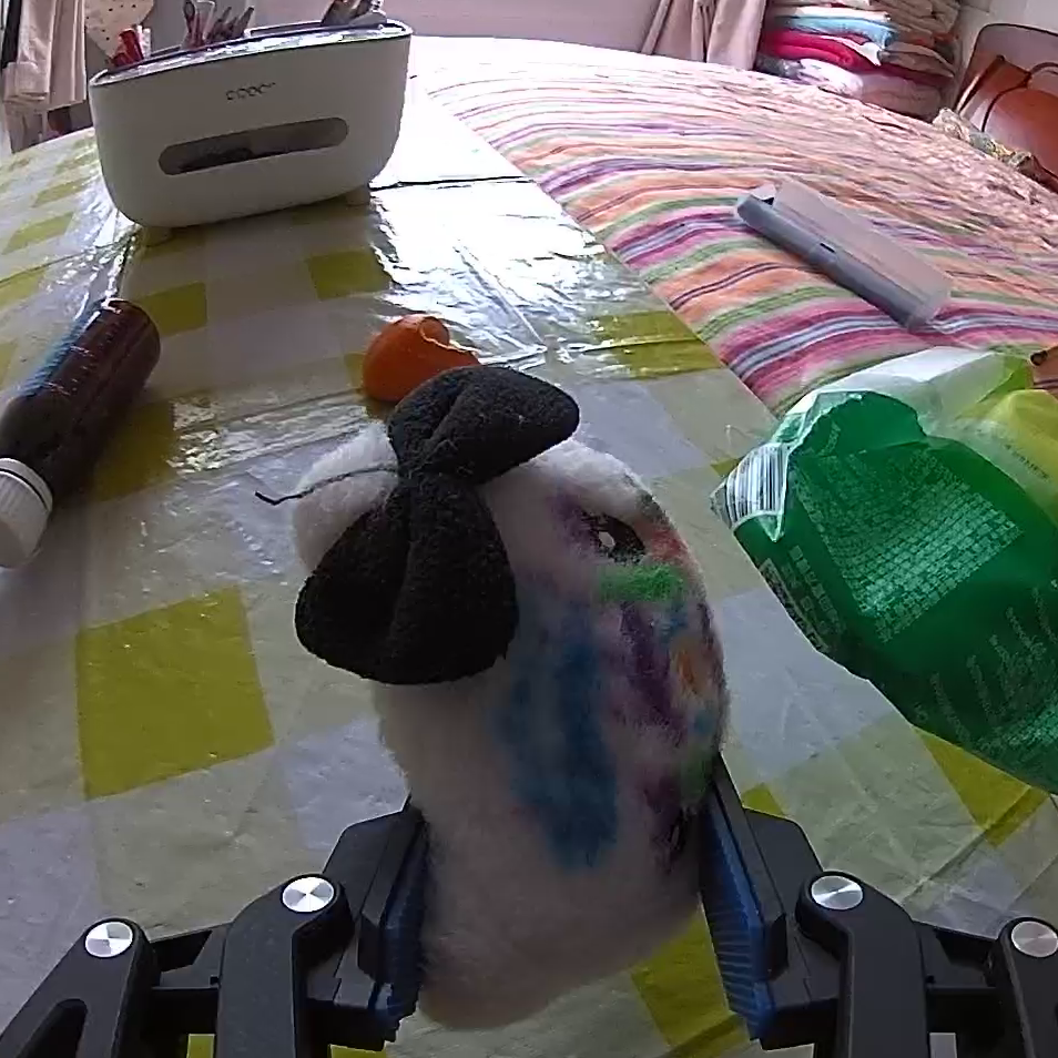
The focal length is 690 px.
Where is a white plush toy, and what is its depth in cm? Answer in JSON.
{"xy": [555, 703], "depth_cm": 8.7}
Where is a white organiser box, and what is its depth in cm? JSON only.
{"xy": [253, 129], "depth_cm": 29.1}
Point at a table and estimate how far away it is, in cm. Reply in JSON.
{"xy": [162, 669], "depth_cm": 16.7}
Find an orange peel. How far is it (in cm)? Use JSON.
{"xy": [406, 368], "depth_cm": 23.1}
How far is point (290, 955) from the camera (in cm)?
6.5
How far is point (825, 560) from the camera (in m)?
0.11
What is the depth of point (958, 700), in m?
0.10
